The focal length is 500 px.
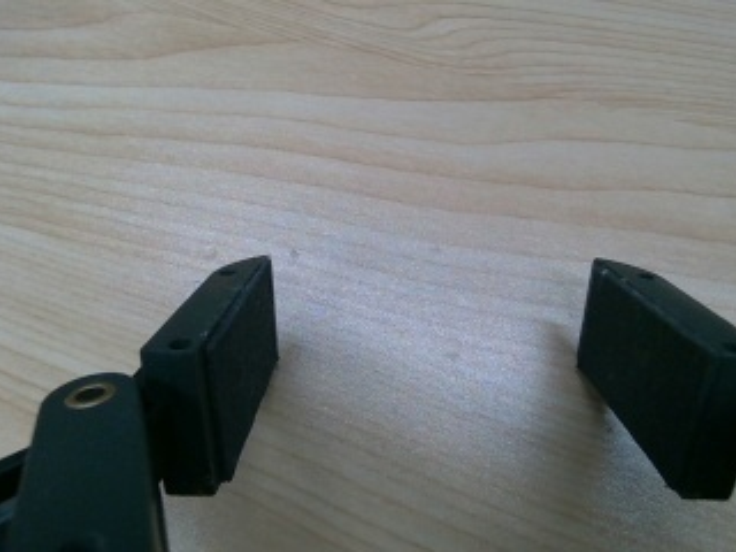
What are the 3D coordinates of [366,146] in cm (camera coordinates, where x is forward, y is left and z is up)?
(13.2, 0.0, 3.4)

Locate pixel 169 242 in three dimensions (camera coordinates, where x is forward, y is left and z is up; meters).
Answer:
(0.120, 0.047, 0.008)

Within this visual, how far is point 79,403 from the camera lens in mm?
62

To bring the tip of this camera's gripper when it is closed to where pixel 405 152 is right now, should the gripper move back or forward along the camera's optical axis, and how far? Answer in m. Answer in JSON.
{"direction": "forward", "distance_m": 0.019}

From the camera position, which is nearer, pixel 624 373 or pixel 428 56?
pixel 624 373

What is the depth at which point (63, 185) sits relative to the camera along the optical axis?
130mm

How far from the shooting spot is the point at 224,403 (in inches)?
2.72

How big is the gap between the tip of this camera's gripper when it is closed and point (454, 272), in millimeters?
10

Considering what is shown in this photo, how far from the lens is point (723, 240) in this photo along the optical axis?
11.4 centimetres

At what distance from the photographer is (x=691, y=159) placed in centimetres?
12.6

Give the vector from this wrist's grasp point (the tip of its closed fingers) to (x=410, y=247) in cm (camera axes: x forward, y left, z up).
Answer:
(0.5, 0.3, 1.3)

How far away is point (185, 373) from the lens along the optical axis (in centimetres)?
6.3

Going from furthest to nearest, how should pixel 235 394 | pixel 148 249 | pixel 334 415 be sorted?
pixel 148 249, pixel 334 415, pixel 235 394

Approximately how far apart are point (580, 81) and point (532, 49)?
18mm

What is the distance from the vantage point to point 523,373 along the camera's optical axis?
0.10m

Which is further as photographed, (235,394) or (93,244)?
(93,244)

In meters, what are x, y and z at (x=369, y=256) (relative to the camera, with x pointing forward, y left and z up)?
(0.116, 0.000, 0.005)

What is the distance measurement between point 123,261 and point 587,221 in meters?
0.11

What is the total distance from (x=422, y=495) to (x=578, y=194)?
80 millimetres

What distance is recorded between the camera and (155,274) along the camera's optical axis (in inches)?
4.58

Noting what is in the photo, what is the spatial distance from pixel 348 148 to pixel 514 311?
0.06m

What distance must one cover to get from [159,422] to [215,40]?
0.431ft

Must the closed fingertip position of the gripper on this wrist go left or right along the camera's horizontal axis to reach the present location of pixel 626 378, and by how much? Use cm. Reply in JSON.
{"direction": "right", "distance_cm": 2.7}

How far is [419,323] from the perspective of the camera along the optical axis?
10.8 cm

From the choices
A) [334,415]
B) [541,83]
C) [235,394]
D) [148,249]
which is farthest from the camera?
[541,83]

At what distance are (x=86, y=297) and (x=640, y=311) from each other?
0.367 feet

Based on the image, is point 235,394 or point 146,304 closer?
point 235,394
